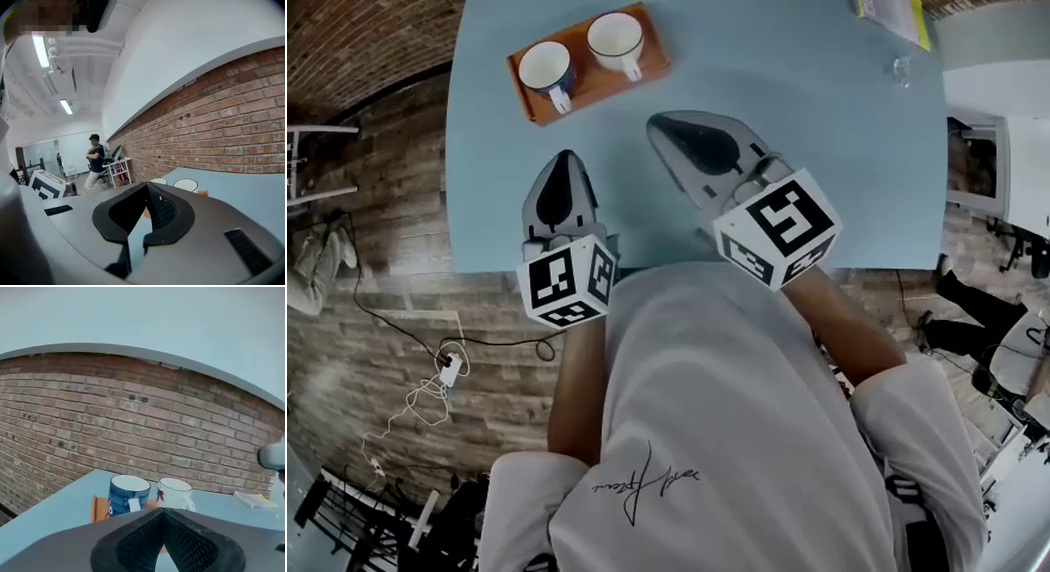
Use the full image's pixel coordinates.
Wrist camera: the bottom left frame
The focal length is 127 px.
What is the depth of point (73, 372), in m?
0.628
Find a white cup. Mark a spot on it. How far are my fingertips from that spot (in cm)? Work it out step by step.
Where the fingertips would meet: at (168, 506), depth ≈ 11.0 cm
White cup: at (176, 493), depth ≈ 25.2 cm
Forward = object depth - fingertip depth = 25.2 - 11.0 = 14.2 cm
Right of the fingertips ≈ 2.7 cm
Down from the fingertips ≈ 4.1 cm
Straight-line distance = √(forward² + right² + down²) = √(14.2² + 2.7² + 4.1²) = 15.0 cm
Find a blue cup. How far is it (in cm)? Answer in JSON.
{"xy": [128, 495], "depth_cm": 20.3}
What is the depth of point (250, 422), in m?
0.707
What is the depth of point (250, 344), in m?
0.527
